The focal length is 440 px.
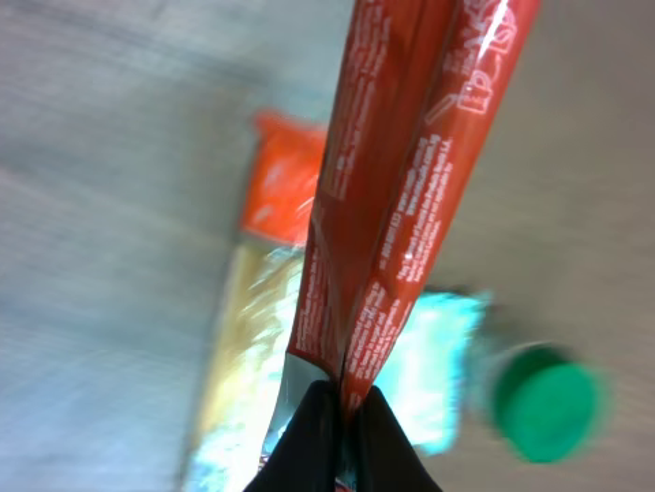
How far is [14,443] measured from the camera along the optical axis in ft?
0.883

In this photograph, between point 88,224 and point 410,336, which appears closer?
point 88,224

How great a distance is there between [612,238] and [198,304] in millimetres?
300

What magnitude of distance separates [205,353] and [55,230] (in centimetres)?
10.9

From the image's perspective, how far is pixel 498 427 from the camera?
25.3 centimetres

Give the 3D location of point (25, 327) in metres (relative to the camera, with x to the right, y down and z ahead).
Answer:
(-0.168, 0.045, 0.254)

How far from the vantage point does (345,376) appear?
8.4 cm

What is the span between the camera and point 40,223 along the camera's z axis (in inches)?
9.58

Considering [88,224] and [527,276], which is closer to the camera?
[88,224]

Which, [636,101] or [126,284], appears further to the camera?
[636,101]

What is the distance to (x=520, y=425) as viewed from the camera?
0.240 m

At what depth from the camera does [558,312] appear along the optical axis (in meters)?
0.328

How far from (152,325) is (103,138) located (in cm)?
10.9

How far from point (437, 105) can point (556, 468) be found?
41.2 centimetres

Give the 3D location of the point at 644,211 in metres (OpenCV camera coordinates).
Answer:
(0.242, -0.026, 0.322)

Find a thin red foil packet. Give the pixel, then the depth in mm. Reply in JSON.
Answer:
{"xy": [396, 178], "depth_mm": 73}

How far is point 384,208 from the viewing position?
7.6 cm

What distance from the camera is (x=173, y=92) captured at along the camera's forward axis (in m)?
0.241
